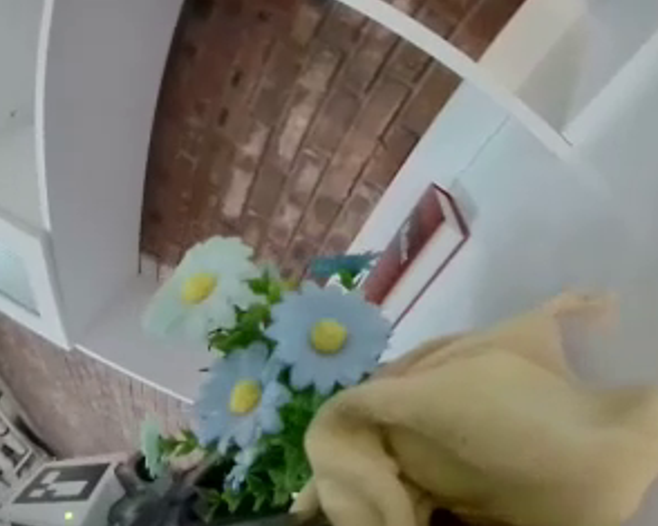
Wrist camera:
Tell me how far it is between the yellow cloth at <486, 442> and the point at <435, 287>. A rough figure will do.
=> The yellow cloth at <486, 442> and the point at <435, 287> are 305 millimeters apart.
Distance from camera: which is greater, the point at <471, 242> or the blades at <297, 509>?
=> I can't see the blades here.
